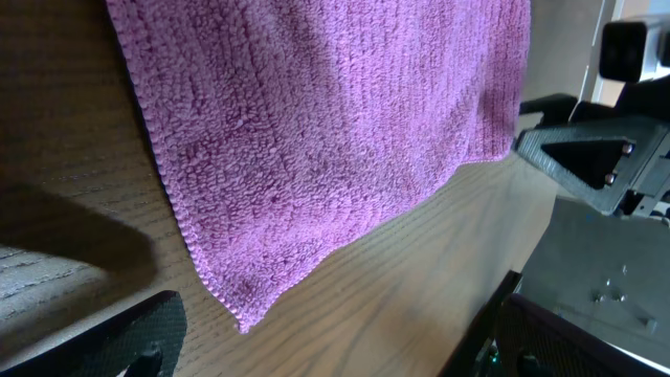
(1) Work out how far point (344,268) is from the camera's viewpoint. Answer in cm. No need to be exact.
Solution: 18 cm
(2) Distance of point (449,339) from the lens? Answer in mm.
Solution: 384 mm
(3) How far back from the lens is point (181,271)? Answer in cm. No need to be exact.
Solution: 11 cm
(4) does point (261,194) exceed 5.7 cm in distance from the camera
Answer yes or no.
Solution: yes
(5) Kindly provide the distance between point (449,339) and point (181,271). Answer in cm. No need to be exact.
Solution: 36 cm
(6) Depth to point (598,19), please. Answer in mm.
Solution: 674 mm
